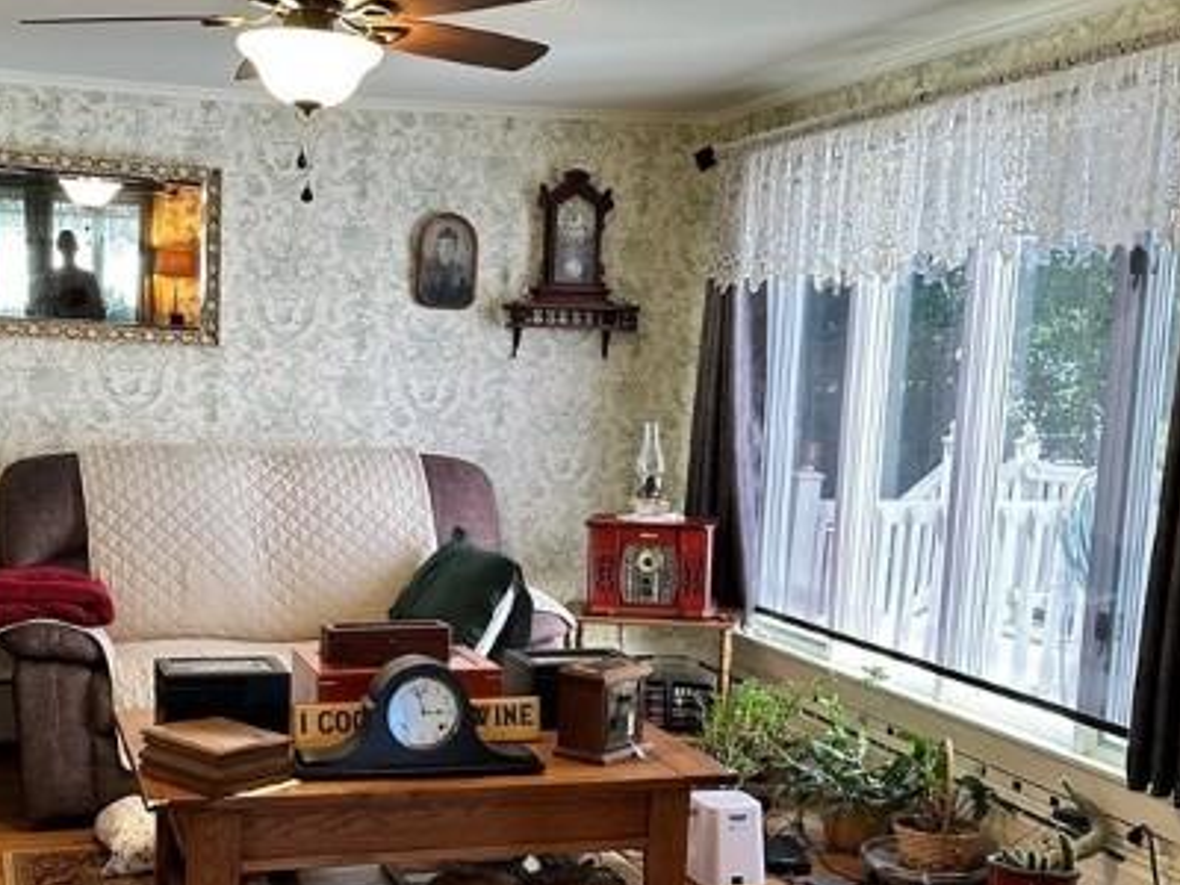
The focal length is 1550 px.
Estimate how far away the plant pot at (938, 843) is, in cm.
428.1
